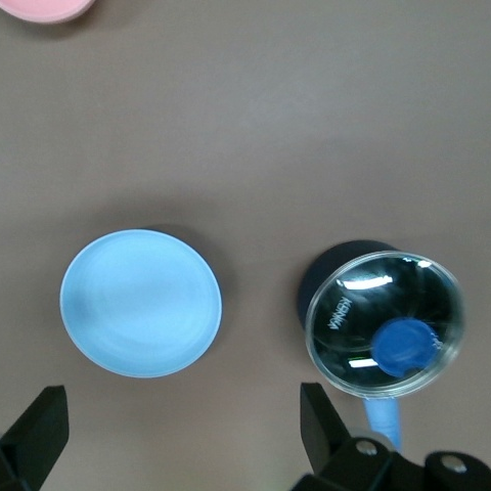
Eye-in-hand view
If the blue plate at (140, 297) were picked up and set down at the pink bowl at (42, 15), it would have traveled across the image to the left.
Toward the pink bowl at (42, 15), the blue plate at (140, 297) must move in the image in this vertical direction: up.
